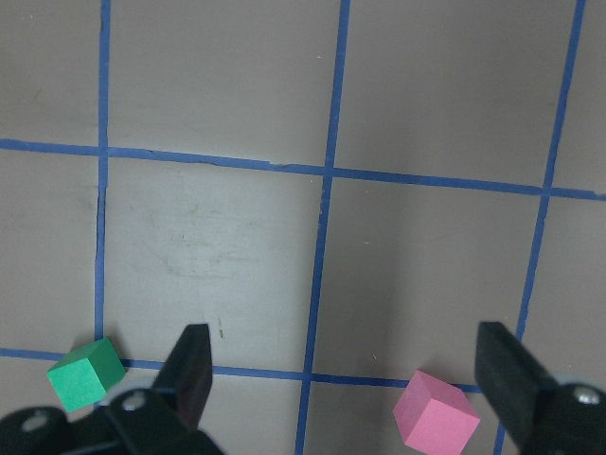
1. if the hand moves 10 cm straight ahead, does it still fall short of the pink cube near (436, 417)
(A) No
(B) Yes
B
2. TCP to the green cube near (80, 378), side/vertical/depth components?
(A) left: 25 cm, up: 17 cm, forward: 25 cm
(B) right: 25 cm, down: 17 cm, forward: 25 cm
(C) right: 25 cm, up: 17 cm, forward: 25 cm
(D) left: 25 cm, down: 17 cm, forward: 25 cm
D
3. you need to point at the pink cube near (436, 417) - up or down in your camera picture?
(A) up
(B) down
B
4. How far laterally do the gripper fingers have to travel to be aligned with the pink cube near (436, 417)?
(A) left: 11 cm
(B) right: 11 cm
B
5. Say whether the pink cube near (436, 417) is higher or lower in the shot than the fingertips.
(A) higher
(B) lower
B
